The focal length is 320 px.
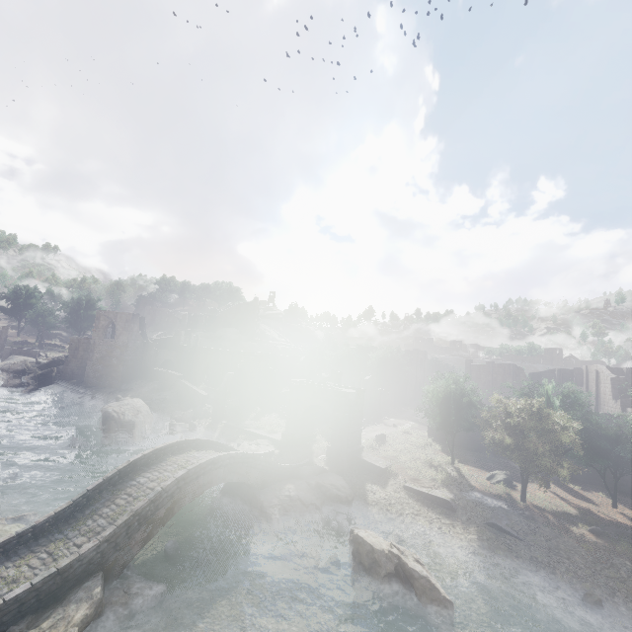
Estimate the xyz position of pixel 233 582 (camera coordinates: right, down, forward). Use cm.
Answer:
(-409, 1319, 1566)

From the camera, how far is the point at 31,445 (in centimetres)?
2872

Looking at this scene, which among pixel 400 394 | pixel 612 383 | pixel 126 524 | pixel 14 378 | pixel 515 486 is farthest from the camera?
pixel 400 394

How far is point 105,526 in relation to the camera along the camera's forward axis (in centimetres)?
1436

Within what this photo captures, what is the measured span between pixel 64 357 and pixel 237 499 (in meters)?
49.5

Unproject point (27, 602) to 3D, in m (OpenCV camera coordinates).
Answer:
(-10.10, 10.03, 11.05)

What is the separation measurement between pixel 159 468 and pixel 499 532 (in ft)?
72.8

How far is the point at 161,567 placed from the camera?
15.8 m

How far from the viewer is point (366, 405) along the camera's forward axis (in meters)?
53.1

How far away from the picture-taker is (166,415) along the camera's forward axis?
128 feet

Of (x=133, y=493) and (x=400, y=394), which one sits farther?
(x=400, y=394)

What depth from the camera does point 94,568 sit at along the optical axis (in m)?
12.8

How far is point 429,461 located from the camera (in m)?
30.7

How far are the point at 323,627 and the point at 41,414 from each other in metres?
40.9

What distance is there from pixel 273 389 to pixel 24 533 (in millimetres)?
33545

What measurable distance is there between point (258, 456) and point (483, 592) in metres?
14.5

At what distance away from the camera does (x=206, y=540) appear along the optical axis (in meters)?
18.6

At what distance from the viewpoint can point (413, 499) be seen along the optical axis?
24.2 meters

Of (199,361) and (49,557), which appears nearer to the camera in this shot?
(49,557)

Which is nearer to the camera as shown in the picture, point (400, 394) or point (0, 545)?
point (0, 545)

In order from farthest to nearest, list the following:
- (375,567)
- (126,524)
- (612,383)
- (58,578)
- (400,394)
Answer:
(400,394), (612,383), (375,567), (126,524), (58,578)

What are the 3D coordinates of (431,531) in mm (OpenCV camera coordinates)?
(7691, 14424, 21125)

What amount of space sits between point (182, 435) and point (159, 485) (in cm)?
1731
